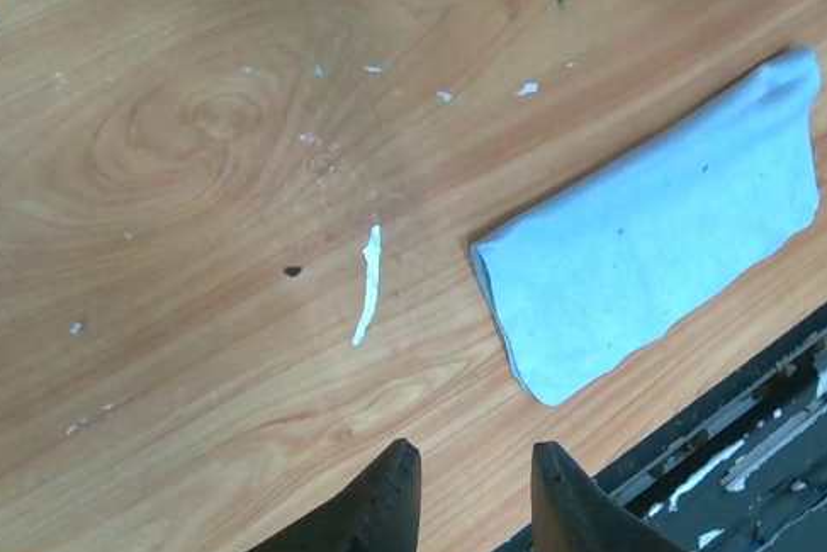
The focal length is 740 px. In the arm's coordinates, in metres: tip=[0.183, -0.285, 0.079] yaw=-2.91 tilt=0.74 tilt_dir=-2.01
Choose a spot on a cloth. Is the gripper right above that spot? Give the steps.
Cloth: at (630, 247)
Spot straight below the gripper: (352, 352)
Gap right in the picture ≈ 0.096 m
Gap up in the picture ≈ 0.024 m
Picture right, in the arm's axes = (cos(yaw), sin(yaw)) = (cos(-2.91), sin(-2.91)) = (-0.973, -0.230)
Picture up, in the arm's axes = (-sin(yaw), cos(yaw)) = (0.230, -0.973)
Move = gap right · picture right + gap up · picture up = 0.096 · (-0.973, -0.230) + 0.024 · (0.230, -0.973) = (-0.088, -0.045) m
Target = tip + move = (0.183, -0.285) + (-0.088, -0.045) = (0.095, -0.330) m
Distance to move = √((-0.088)² + (-0.045)²) = 0.099 m
Lined up (within 0.02 m)? 0.099 ≥ 0.02, so no
